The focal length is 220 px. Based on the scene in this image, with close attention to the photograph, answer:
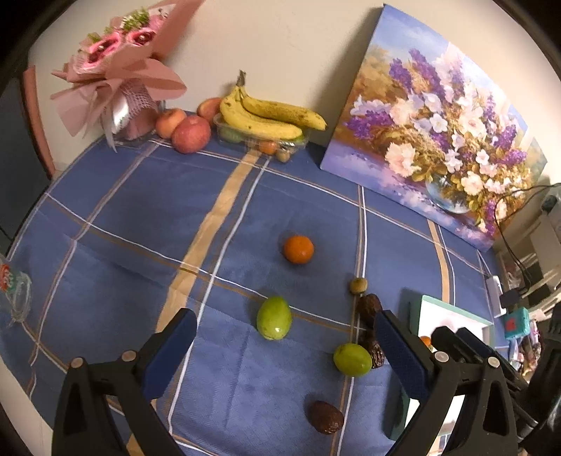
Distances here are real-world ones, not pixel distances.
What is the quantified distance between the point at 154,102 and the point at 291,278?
0.38 meters

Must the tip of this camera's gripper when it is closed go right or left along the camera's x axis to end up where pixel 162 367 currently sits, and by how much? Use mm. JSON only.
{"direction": "left", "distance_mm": 48}

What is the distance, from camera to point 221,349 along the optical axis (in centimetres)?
21.2

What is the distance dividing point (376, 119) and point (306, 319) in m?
0.36

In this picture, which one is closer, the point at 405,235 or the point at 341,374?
the point at 341,374

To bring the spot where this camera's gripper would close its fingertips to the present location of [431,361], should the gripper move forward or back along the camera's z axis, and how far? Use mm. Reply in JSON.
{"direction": "back", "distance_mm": 71}

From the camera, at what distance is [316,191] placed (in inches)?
14.76

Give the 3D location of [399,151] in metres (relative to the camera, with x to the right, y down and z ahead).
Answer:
(0.230, -0.189, 0.352)

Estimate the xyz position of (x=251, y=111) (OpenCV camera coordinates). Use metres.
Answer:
(-0.063, -0.268, 0.362)

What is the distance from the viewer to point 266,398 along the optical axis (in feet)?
0.64

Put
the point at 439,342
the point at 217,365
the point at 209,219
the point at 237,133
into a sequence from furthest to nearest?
the point at 237,133 > the point at 209,219 > the point at 217,365 > the point at 439,342

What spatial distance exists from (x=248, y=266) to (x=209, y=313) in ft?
0.25

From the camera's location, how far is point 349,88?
13.47 inches

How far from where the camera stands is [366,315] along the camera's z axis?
25.9 cm

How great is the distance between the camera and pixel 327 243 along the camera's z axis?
1.049ft

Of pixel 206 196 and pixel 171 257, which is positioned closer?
pixel 171 257

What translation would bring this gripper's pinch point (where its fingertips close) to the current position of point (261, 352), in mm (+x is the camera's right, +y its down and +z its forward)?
(-25, 84, 91)

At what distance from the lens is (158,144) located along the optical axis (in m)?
0.36

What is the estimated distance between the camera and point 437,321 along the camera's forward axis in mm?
293

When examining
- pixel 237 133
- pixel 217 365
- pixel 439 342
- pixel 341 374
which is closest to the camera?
pixel 439 342

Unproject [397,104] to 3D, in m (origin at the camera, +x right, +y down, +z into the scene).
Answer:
(0.208, -0.261, 0.289)

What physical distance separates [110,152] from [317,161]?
1.505 feet

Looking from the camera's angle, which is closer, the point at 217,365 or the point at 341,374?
the point at 217,365

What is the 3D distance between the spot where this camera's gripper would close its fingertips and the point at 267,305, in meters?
0.10

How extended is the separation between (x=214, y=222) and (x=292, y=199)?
13.4 cm

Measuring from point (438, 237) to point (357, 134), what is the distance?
0.30m

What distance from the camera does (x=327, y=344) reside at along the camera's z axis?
0.795 ft
